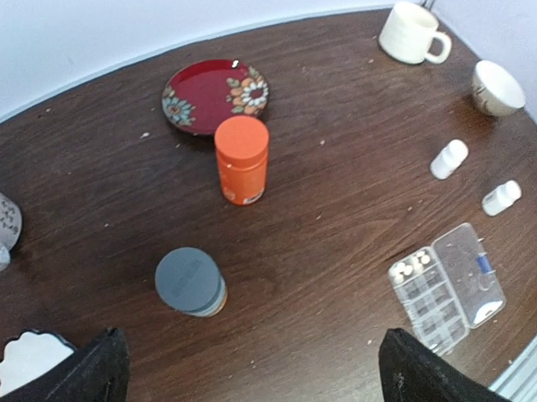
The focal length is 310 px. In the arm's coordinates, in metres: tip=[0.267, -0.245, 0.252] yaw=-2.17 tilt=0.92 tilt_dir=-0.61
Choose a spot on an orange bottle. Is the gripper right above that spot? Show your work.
Orange bottle: at (242, 135)
Spot straight below the gripper: (251, 346)
Gap right in the picture ~ -0.012 m
Gap up in the picture ~ 0.189 m
Picture right, in the arm's axes = (cos(yaw), sin(yaw)) = (cos(-2.17), sin(-2.17)) = (-0.564, -0.826)
Picture up, in the arm's axes = (-sin(yaw), cos(yaw)) = (0.826, -0.564)
Move = gap right * picture right + gap up * picture up = -0.012 * (-0.564, -0.826) + 0.189 * (0.826, -0.564) = (0.163, -0.097) m
Target = tip + move = (0.267, -0.245) + (0.163, -0.097) = (0.430, -0.342) m
Distance to move = sqrt(0.163**2 + (-0.097)**2) = 0.190 m
Lined up (within 0.02 m)? 0.190 >= 0.02, so no
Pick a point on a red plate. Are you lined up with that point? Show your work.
Red plate: at (213, 90)
Spot straight below the gripper: (251, 346)
Gap right in the picture ~ -0.061 m
Gap up in the picture ~ 0.350 m
Picture right, in the arm's axes = (cos(yaw), sin(yaw)) = (cos(-2.17), sin(-2.17)) = (-0.564, -0.826)
Picture up, in the arm's axes = (-sin(yaw), cos(yaw)) = (0.826, -0.564)
Move = gap right * picture right + gap up * picture up = -0.061 * (-0.564, -0.826) + 0.350 * (0.826, -0.564) = (0.324, -0.147) m
Target = tip + move = (0.267, -0.245) + (0.324, -0.147) = (0.591, -0.392) m
Distance to move = sqrt(0.324**2 + (-0.147)**2) = 0.356 m
Lined up (within 0.02 m)? 0.356 >= 0.02, so no
